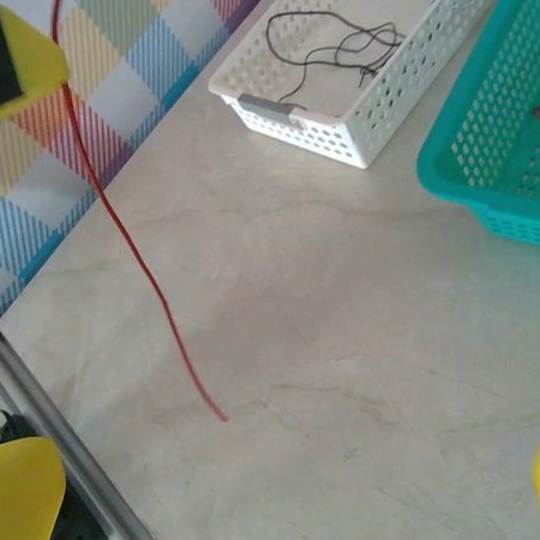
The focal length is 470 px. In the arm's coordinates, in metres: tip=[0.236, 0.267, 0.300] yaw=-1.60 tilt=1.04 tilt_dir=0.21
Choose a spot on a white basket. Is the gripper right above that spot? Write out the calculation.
White basket: pixel (343, 121)
Spot straight below the gripper: (455, 530)
Gap right in the image ≈ -0.030 m
Gap up in the image ≈ 0.321 m
Image right, in the arm's axes = (cos(yaw), sin(yaw)) = (cos(-1.60), sin(-1.60)) = (-0.029, -1.000)
Image up, in the arm's axes = (-sin(yaw), cos(yaw)) = (1.000, -0.029)
Move = gap right × image right + gap up × image up = -0.030 × (-0.029, -1.000) + 0.321 × (1.000, -0.029) = (0.322, 0.021) m
New position = tip + move = (0.236, 0.267) + (0.322, 0.021) = (0.558, 0.288) m
Length of the move = √(0.322² + 0.021²) = 0.323 m
Lined up (within 0.02 m)? 0.323 ≥ 0.02, so no
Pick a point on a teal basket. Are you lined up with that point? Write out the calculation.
Teal basket: pixel (538, 187)
Spot straight below the gripper: (455, 530)
Gap right in the image ≈ 0.115 m
Gap up in the image ≈ 0.255 m
Image right, in the arm's axes = (cos(yaw), sin(yaw)) = (cos(-1.60), sin(-1.60)) = (-0.029, -1.000)
Image up, in the arm's axes = (-sin(yaw), cos(yaw)) = (1.000, -0.029)
Move = gap right × image right + gap up × image up = 0.115 × (-0.029, -1.000) + 0.255 × (1.000, -0.029) = (0.252, -0.122) m
New position = tip + move = (0.236, 0.267) + (0.252, -0.122) = (0.488, 0.145) m
Length of the move = √(0.252² + (-0.122)²) = 0.280 m
Lined up (within 0.02 m)? 0.280 ≥ 0.02, so no
